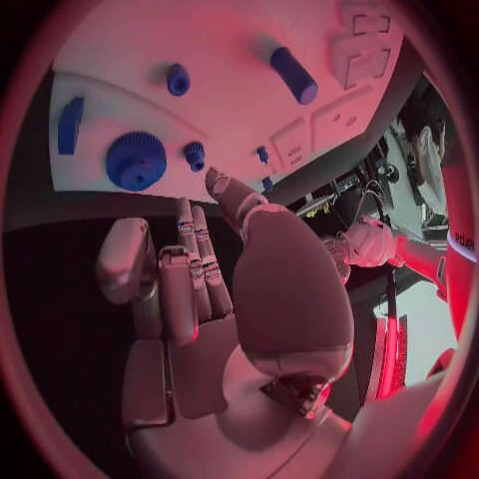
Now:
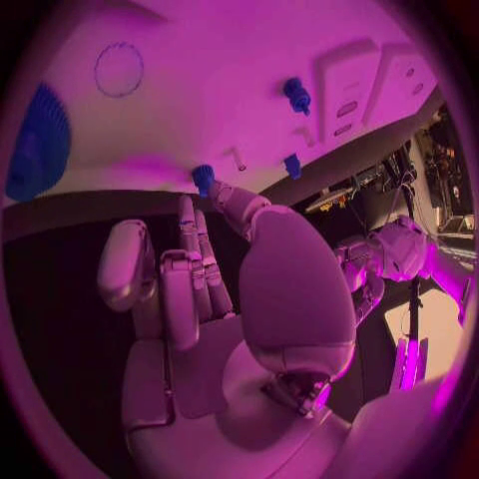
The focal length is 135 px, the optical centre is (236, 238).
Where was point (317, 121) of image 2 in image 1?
[278, 159]
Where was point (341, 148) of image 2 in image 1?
[303, 168]
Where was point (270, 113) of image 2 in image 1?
[250, 162]
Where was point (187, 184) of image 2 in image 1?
[203, 198]
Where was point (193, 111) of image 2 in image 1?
[215, 165]
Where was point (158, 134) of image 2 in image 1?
[198, 174]
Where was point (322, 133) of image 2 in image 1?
[283, 164]
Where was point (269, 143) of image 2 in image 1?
[250, 174]
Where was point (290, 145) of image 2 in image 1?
[263, 173]
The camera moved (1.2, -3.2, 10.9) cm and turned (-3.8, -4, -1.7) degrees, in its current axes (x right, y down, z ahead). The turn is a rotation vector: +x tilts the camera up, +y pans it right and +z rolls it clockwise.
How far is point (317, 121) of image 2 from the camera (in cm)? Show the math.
In image 1: (278, 159)
Lens distortion: too large to triangulate
Estimated depth ≈ 10.4 cm
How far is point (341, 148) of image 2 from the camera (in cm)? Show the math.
In image 1: (303, 168)
Lens distortion: too large to triangulate
Estimated depth ≈ 17.1 cm
